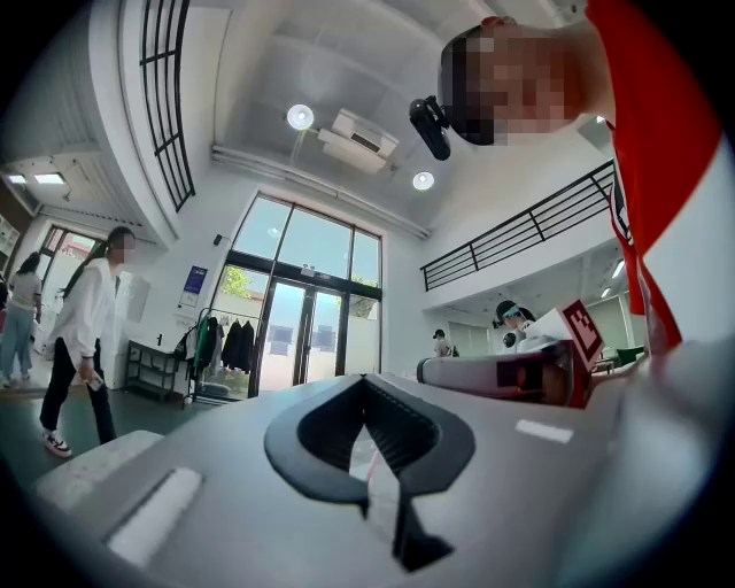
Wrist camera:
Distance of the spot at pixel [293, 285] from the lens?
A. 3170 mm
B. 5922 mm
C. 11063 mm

A

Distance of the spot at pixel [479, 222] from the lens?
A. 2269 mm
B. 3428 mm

B

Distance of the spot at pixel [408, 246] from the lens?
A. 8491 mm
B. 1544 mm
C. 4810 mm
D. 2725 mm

C

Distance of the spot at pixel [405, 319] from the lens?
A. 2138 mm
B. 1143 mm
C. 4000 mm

C

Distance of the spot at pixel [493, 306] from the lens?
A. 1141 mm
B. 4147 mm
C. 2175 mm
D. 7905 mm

B

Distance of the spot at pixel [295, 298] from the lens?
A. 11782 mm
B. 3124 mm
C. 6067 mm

B

